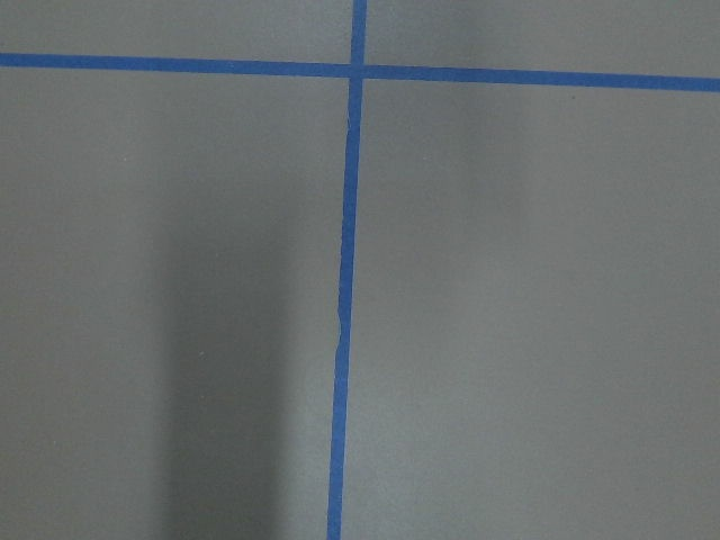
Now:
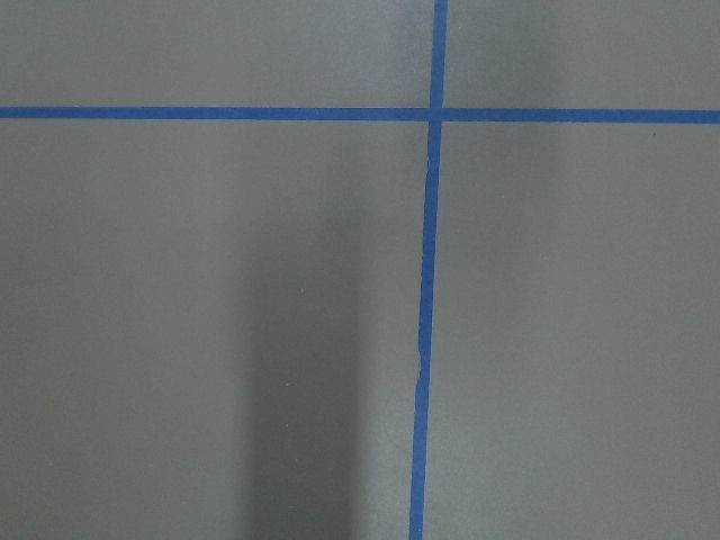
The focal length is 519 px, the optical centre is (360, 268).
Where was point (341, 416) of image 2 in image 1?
[259, 385]
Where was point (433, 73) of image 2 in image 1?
[354, 27]
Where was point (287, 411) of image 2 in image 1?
[202, 381]
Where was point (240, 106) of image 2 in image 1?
[147, 56]
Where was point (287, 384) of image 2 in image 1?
[202, 353]
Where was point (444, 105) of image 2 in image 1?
[366, 61]
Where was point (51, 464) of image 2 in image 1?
out of view
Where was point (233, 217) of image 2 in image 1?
[141, 177]
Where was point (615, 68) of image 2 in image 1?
[537, 28]
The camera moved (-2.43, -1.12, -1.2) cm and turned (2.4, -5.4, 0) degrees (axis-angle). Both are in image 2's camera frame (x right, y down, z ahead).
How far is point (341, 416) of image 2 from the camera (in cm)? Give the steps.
Match in image 1: (259, 385)
Lens distortion: small
With the camera's turn undone = (259, 385) rotated by (-2.4, 5.4, 0) degrees = (308, 406)
Shift in x = 308 - 341 = -33 px
Pixels from centre = 308 - 360 = -52 px
Depth = (focal length * move right - pixels from centre * move ahead) / shift = (519 * (-2.43) - (-52) * (-1.2)) / (-33) = (-1261.17 - 62.4) / (-33) = -1323.57 / (-33) = 40.1 cm
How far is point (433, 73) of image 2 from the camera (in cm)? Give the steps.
Match in image 1: (354, 27)
Lens distortion: small
With the camera's turn undone = (354, 27) rotated by (-2.4, 5.4, 0) degrees = (403, 52)
Shift in x = 403 - 433 = -30 px
Pixels from centre = 403 - 360 = 43 px
Depth = (focal length * move right - pixels from centre * move ahead) / shift = (519 * (-2.43) - 43 * (-1.2)) / (-30) = (-1261.17 - (-51.6)) / (-30) = -1209.57 / (-30) = 40.3 cm
